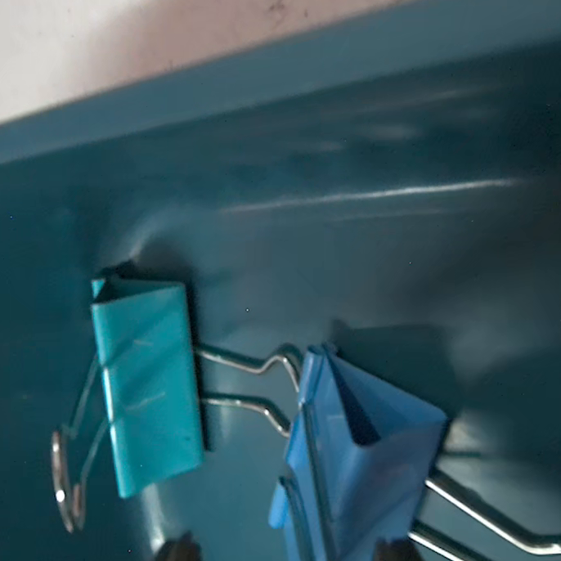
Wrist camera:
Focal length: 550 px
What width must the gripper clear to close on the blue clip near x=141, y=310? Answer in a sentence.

Width-wise, the blue clip near x=141, y=310 comes in at 2.5 cm.

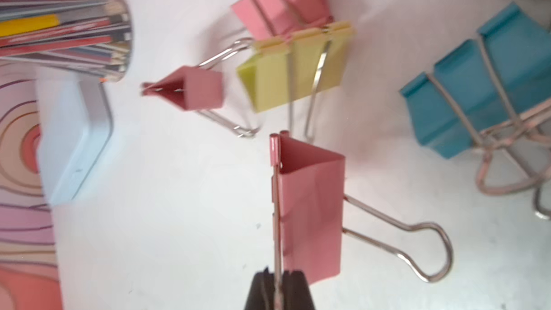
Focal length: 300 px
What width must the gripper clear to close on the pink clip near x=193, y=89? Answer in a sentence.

Width-wise, the pink clip near x=193, y=89 comes in at 2.5 cm.

